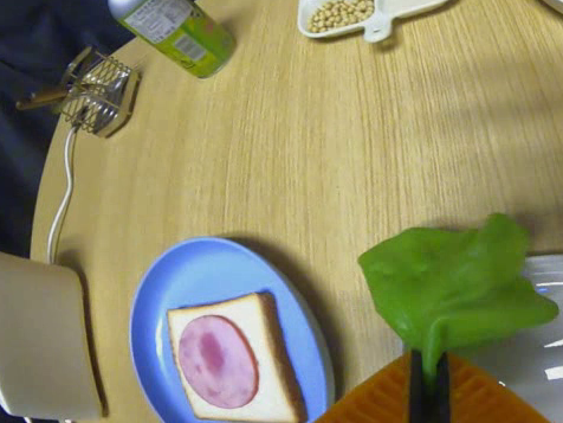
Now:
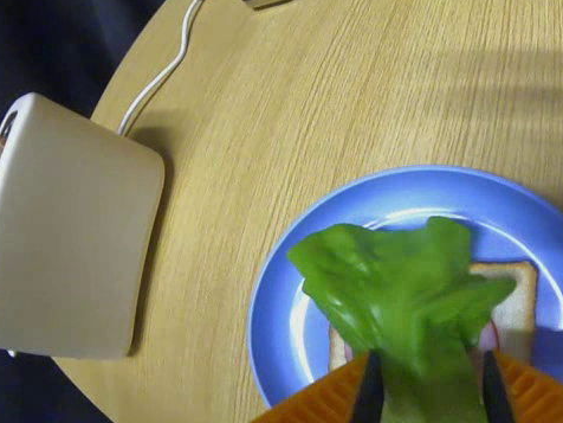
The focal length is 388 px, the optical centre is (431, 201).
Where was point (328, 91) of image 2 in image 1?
[150, 196]
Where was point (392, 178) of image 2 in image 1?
[173, 255]
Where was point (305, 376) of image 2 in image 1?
[182, 404]
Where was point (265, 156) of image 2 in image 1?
[128, 255]
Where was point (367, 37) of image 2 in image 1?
[166, 145]
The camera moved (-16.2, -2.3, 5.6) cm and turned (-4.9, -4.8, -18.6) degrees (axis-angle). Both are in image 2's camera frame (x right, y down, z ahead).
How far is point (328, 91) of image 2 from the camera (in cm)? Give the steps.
In image 1: (150, 196)
Lens distortion: too large to triangulate
Estimated depth ≈ 29.0 cm
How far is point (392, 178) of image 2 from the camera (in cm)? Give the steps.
In image 1: (173, 255)
Lens distortion: too large to triangulate
Estimated depth ≈ 21.6 cm
